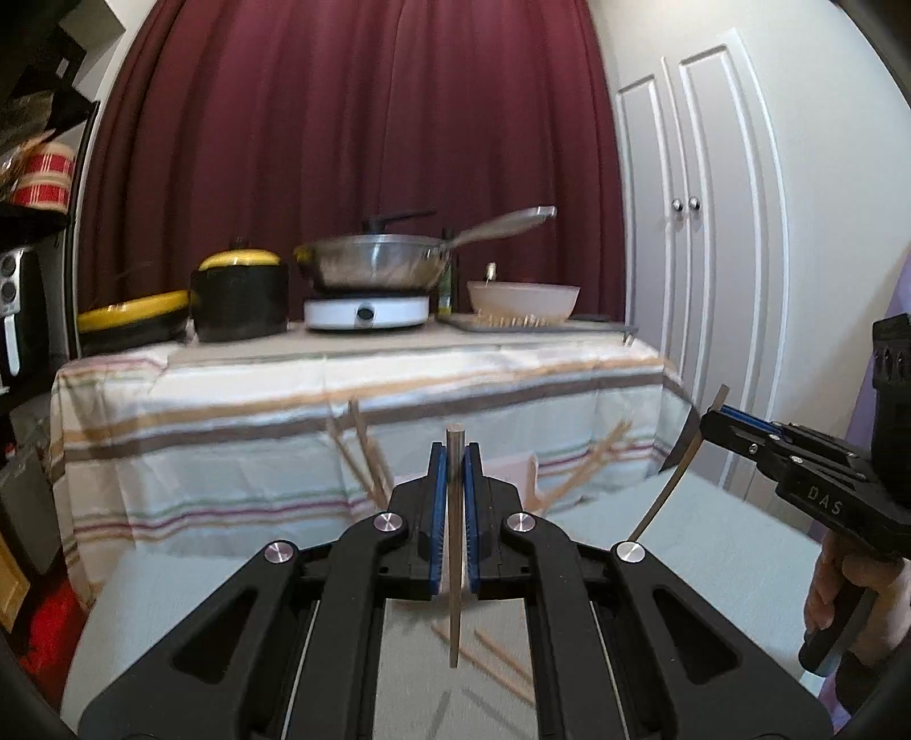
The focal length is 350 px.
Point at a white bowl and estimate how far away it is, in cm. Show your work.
Position in the image: (495, 299)
Edges: (470, 298), (575, 304)
Span in pixels = √((575 − 470)² + (304 − 298)²) = 105 px
Physical span ≈ 20.7 cm
Depth = focal length × physical span / span in pixels = 350 × 20.7 / 105 = 69.0 cm
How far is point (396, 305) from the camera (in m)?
0.594
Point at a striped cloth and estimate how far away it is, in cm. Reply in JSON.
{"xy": [204, 458], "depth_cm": 41.6}
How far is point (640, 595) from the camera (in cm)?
5.0
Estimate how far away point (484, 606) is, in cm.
32.7
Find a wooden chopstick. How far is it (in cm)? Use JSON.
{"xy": [466, 653], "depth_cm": 26.1}
